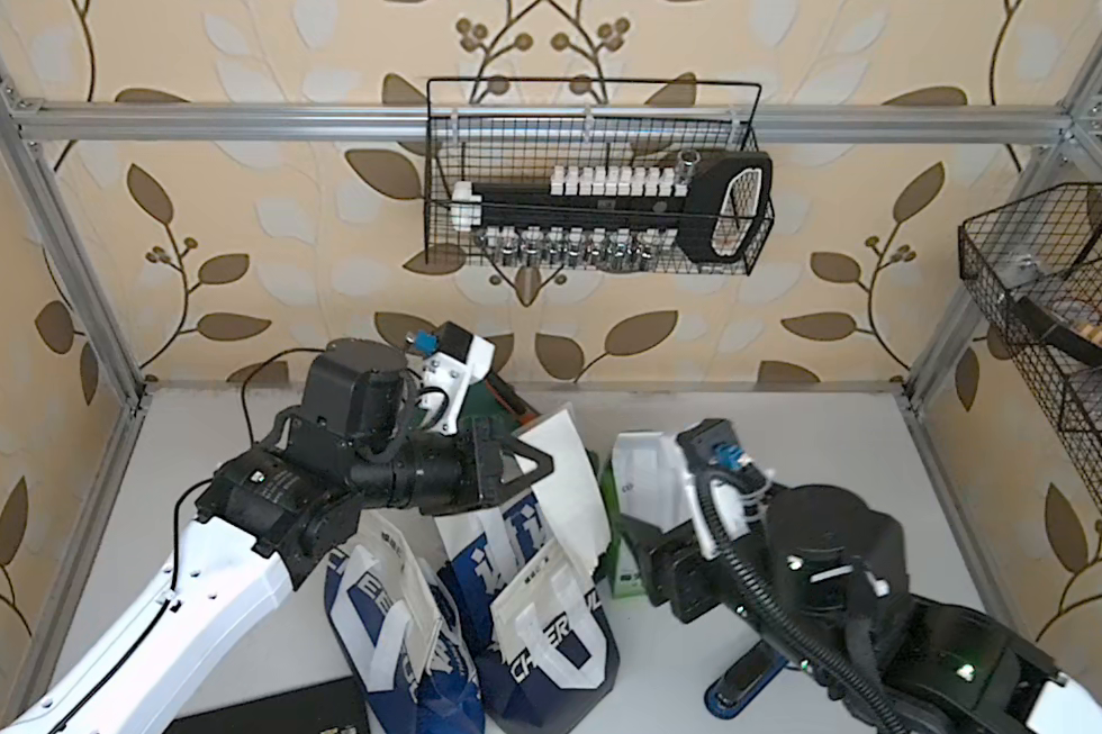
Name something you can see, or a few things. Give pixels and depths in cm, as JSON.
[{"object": "blue stapler", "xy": [728, 697], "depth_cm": 90.9}, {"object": "dark object in right basket", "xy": [1084, 352], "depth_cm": 75.3}]
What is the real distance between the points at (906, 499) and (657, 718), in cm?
49.8
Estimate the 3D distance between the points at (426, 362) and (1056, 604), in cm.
83.8
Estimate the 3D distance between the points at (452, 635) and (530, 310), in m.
0.52
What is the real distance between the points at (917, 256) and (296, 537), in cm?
96.7
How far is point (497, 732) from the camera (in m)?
0.89
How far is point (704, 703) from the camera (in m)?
0.92
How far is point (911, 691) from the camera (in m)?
0.45
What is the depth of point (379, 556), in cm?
78.4
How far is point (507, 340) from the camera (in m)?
1.20
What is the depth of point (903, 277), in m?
1.10
